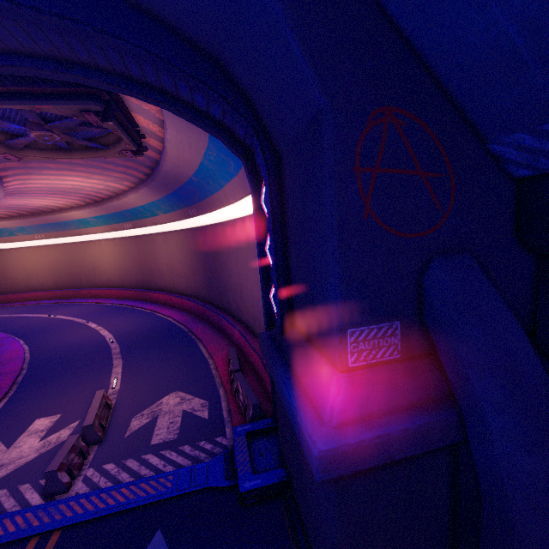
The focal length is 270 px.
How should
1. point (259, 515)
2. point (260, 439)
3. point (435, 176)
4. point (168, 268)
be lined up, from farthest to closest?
point (168, 268) > point (260, 439) > point (259, 515) > point (435, 176)

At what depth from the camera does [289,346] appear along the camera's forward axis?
6.05 meters

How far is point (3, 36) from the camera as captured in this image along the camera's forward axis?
592cm

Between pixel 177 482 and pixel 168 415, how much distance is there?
3506mm

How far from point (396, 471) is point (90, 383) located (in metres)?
15.4

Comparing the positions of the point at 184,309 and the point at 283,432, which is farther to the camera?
the point at 184,309

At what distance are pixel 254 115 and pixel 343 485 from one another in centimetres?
685

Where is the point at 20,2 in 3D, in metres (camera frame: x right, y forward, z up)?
(-4.39, 4.74, 4.71)

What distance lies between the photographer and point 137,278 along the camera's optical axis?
33.0m

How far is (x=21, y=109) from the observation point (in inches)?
333

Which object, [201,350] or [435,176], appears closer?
[435,176]

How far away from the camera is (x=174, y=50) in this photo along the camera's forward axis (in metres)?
5.35

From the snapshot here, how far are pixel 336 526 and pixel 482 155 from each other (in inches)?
236

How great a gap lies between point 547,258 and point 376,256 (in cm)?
305

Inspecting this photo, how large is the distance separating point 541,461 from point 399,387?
5.36 ft

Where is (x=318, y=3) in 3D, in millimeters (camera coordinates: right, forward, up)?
(549, 3408, 3371)

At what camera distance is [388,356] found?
435 cm

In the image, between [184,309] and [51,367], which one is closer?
[51,367]

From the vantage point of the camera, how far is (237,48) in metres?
4.64

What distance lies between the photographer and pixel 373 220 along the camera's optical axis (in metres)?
3.97

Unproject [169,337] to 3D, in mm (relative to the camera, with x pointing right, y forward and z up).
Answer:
(-7590, 19828, -4554)

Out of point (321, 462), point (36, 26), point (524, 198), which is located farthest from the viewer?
point (36, 26)

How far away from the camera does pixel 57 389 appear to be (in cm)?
1395
